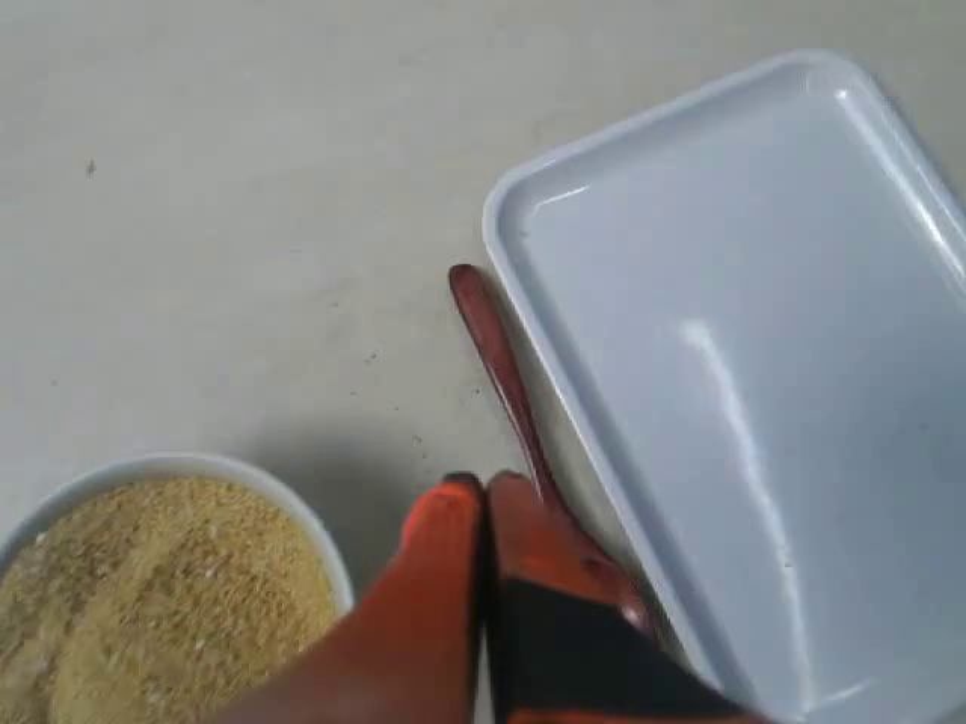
<question>Would the part of the bowl at pixel column 166, row 581 survive a crop that discards the right half of the image?</question>
<answer>yes</answer>
<question>Suppose you stand behind the camera facing the same way. Which shoulder, left or right, is the bowl at pixel column 166, row 581 farther from?</question>
<answer>right</answer>
